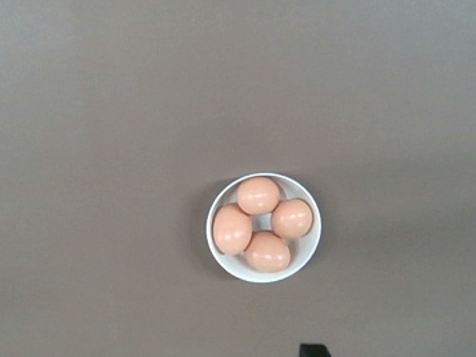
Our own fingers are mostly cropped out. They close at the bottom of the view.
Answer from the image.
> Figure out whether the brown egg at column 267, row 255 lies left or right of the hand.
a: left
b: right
b
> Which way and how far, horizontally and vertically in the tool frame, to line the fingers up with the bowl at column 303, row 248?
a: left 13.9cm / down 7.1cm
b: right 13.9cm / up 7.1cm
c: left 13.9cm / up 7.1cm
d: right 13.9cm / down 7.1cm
d
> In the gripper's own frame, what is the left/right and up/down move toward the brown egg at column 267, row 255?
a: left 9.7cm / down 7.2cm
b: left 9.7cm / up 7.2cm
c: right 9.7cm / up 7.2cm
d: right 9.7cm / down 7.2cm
d
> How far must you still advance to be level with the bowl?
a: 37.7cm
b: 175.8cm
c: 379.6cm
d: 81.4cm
a
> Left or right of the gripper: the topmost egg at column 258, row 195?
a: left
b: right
b
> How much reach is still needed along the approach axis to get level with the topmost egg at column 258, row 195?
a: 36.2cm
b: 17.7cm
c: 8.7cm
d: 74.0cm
a
